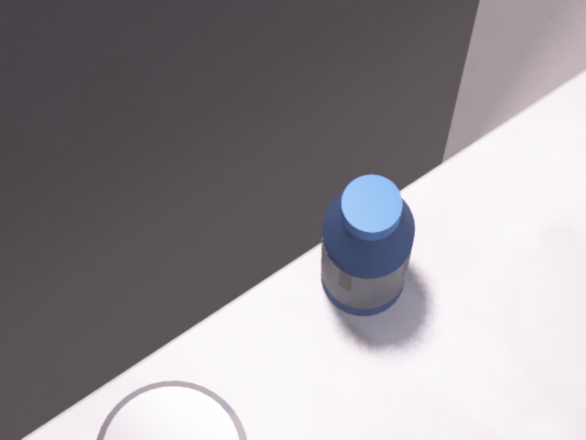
<question>Could you estimate how far the bottle at x=366, y=247 is from the camera? Report lengths in m. A rough figure will do. Number only.</question>
<answer>0.80</answer>
<question>Q: distance between the bottle at x=366, y=247 and pixel x=402, y=277? Report lengths in m. A rough figure will do. Number only.</question>
<answer>0.06</answer>
<question>If I drew a straight line from pixel x=353, y=185 to pixel x=385, y=272, how long would it be? Report lengths in m. A rough figure will do. Number only.</question>
<answer>0.06</answer>
